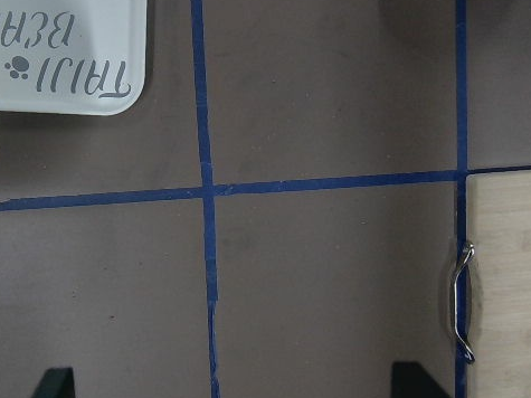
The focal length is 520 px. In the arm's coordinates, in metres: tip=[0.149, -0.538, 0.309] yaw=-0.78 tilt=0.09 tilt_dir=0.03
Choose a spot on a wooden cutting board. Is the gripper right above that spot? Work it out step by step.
Wooden cutting board: pixel (505, 200)
Spot straight below the gripper: (184, 239)
Gap right in the picture ≈ 0.291 m
Gap up in the picture ≈ 0.027 m
Picture right, in the arm's axes = (cos(yaw), sin(yaw)) = (cos(-0.78), sin(-0.78)) = (0.711, -0.703)
Picture up, in the arm's axes = (-sin(yaw), cos(yaw)) = (0.703, 0.711)
Move = gap right * picture right + gap up * picture up = 0.291 * (0.711, -0.703) + 0.027 * (0.703, 0.711) = (0.226, -0.185) m
Goal = tip + move = (0.149, -0.538) + (0.226, -0.185) = (0.375, -0.723) m
Length of the move = sqrt(0.226^2 + (-0.185)^2) = 0.292 m
Lined up (within 0.02 m)? 0.292 >= 0.02, so no
